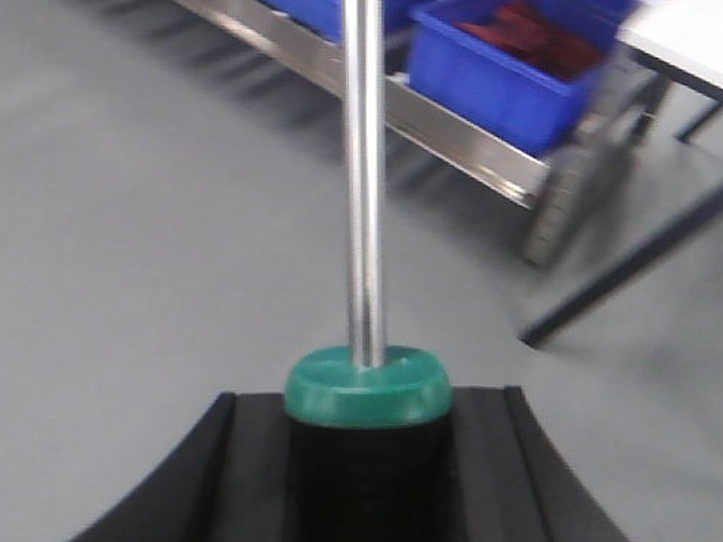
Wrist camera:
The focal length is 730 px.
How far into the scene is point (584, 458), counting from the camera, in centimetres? 133.9 cm
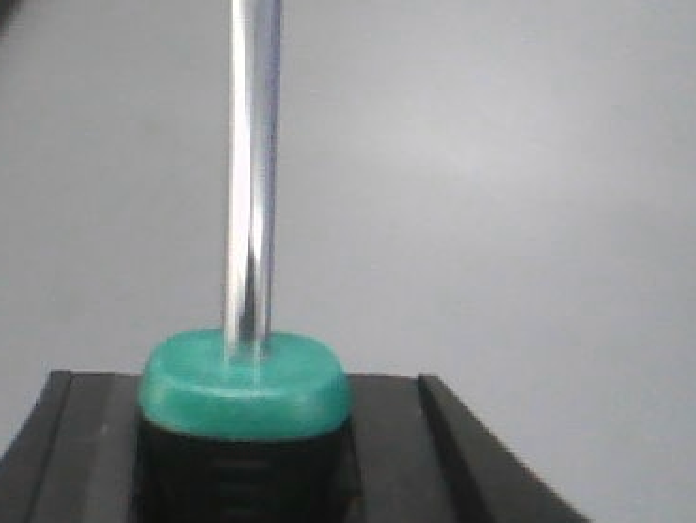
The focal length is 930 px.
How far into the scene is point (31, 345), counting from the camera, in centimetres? 133.5 cm
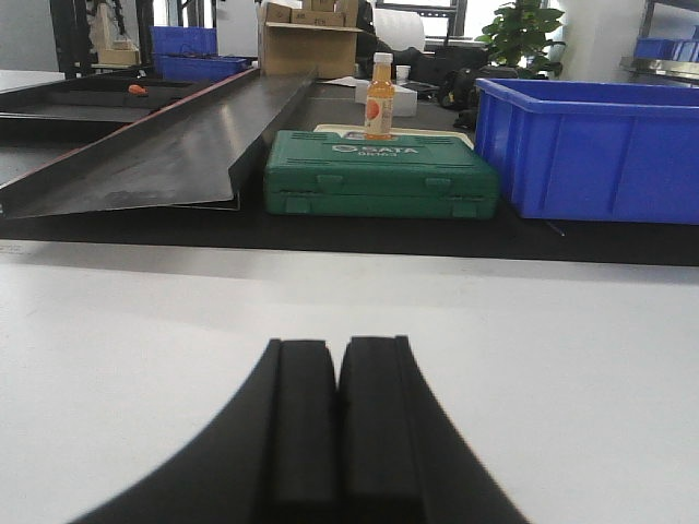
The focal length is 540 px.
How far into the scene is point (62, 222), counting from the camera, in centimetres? 78.9 cm
